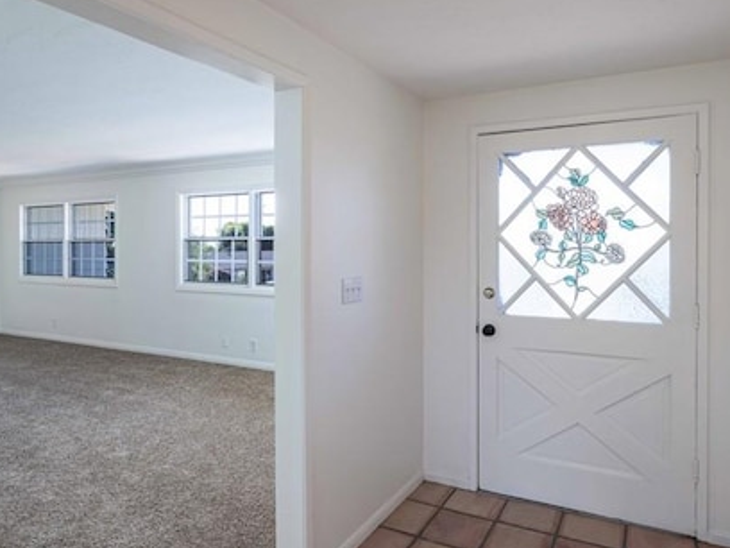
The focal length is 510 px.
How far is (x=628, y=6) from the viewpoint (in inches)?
71.1

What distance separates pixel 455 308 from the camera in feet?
10.0

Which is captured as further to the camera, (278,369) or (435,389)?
(435,389)

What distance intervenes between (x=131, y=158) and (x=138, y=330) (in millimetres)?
2288

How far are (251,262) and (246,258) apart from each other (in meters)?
0.12

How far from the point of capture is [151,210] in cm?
681

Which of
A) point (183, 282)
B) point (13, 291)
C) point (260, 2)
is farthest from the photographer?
point (13, 291)

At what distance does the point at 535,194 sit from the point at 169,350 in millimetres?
5463

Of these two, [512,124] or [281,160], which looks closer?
[281,160]

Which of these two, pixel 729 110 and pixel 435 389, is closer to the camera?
pixel 729 110

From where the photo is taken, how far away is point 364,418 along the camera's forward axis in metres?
2.60

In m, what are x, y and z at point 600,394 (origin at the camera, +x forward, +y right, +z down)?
(2.67, 1.26, 0.64)

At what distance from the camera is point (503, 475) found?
2.98 m

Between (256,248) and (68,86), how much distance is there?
116 inches

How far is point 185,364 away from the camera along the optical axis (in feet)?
20.8

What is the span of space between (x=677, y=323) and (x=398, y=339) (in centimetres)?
144

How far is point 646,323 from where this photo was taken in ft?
8.36

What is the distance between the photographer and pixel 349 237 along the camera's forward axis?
8.05 ft

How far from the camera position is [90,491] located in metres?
3.16

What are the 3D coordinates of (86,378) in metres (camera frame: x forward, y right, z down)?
(5.78, -2.94, 1.10)

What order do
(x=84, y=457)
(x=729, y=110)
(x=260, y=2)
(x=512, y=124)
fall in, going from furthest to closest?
(x=84, y=457), (x=512, y=124), (x=729, y=110), (x=260, y=2)

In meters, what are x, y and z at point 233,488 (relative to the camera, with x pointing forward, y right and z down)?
(3.16, -0.76, 1.26)

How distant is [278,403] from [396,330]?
0.87 metres
